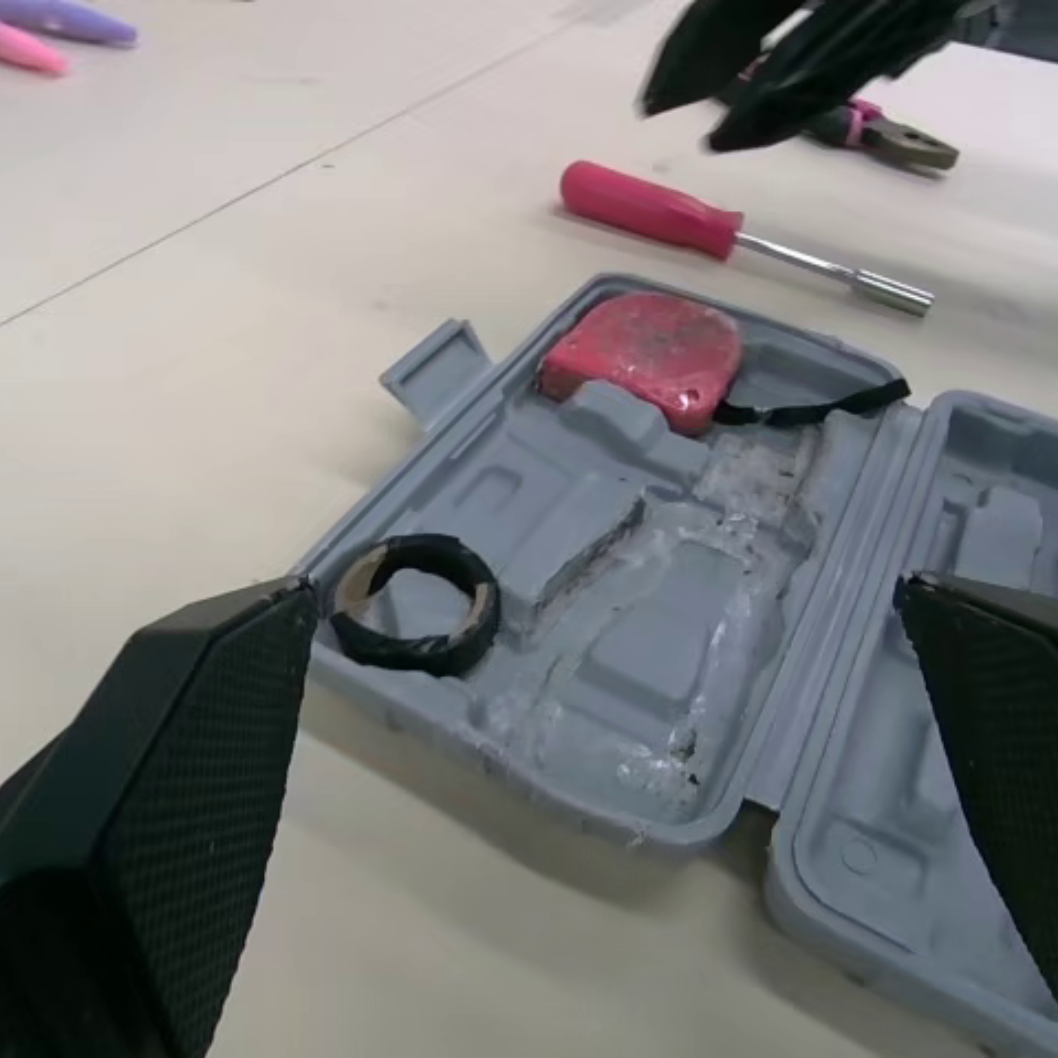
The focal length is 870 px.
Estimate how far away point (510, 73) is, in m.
0.538
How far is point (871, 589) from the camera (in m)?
0.227
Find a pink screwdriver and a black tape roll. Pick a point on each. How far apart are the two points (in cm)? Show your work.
Pink screwdriver: at (618, 199), depth ≈ 39.5 cm
Black tape roll: at (441, 556), depth ≈ 22.6 cm
Gap across the image ≈ 16.9 cm
Depth gap = 39.5 - 22.6 = 16.9 cm
Straight-line distance = √(gap across the image² + depth gap²) = √(16.9² + 16.9²) = 23.9 cm
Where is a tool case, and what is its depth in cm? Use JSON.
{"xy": [702, 655], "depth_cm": 22.2}
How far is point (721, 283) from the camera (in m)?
0.376
